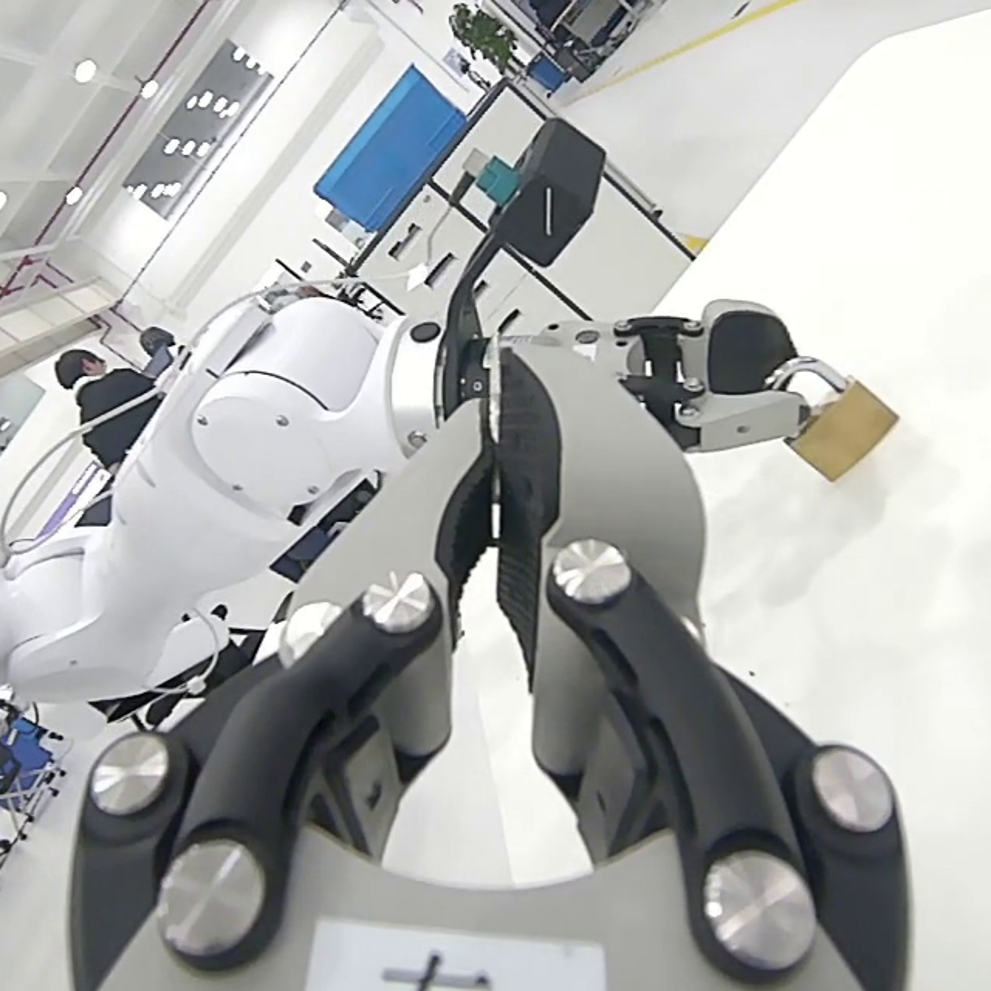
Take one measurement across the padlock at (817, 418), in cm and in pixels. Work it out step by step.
Real size: about 4.1 cm
Edge pixels: (793, 446), (852, 379)
Size in the image = sqrt((852 - 793)^2 + (446 - 379)^2) = 89 px
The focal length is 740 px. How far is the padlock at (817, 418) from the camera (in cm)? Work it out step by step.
Distance = focal length * real size / size in the image = 740 * 4.1 / 89 = 34.1 cm
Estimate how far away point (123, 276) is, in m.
6.109
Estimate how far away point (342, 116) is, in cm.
604.8
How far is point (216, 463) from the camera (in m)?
0.377
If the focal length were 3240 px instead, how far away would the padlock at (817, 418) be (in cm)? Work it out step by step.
Distance = focal length * real size / size in the image = 3240 * 4.1 / 89 = 149.3 cm
